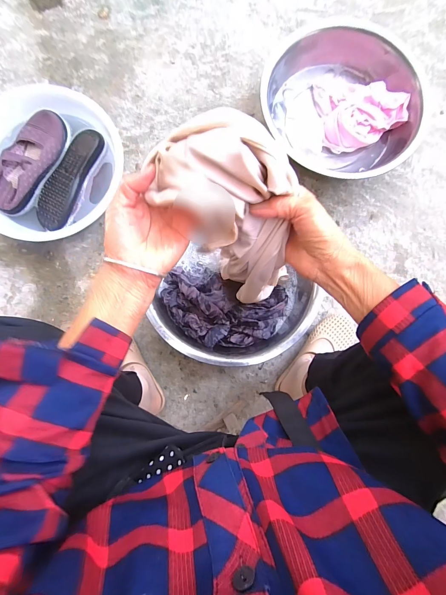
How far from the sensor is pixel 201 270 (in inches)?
25.68

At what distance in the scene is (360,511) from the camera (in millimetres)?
191

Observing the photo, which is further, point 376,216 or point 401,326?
point 376,216

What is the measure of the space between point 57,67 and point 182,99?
321mm

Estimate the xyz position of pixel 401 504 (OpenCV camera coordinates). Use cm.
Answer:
(11.6, 13.4, 18.2)

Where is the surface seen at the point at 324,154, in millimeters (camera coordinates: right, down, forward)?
(255, -361, 709)

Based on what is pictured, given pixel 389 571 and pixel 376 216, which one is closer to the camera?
pixel 389 571

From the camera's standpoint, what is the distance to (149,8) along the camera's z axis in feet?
2.42

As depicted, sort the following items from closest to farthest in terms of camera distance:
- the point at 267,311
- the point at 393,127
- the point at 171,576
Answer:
the point at 171,576 → the point at 267,311 → the point at 393,127

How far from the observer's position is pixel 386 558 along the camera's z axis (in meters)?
0.17

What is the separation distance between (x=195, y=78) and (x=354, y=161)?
1.505 ft

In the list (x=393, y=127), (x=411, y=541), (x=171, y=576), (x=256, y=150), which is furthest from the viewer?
(x=393, y=127)

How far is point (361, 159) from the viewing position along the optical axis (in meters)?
0.71

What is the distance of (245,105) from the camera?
0.73 metres

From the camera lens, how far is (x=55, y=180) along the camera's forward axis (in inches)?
24.50

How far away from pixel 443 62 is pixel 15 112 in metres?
1.09

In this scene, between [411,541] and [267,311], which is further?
[267,311]

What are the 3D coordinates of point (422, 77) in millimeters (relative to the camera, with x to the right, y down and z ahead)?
(522, -574, 736)

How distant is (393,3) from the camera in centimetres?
77.3

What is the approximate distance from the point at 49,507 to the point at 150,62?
92.1cm

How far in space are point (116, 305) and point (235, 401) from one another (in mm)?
483

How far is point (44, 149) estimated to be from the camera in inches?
24.11

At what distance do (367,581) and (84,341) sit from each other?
0.25 metres
